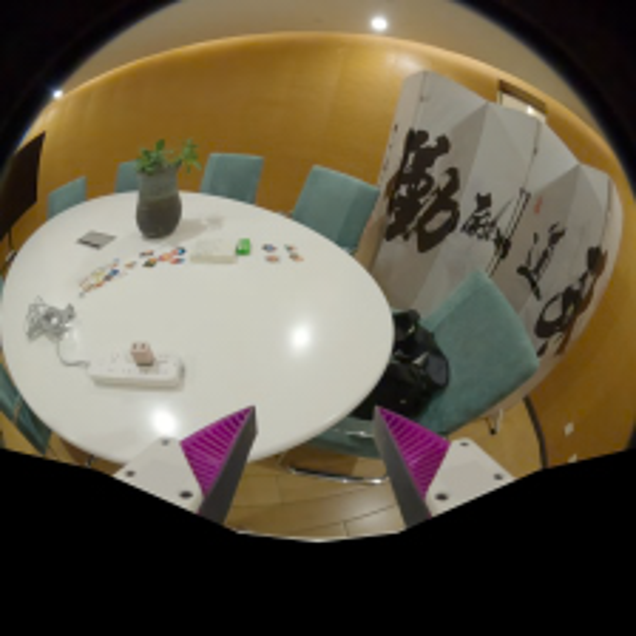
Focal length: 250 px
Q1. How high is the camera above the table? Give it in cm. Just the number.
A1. 42.3

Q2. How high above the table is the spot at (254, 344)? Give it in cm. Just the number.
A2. 0.0

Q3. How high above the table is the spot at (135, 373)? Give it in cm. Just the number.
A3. 3.1

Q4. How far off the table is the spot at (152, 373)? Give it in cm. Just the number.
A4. 3.1

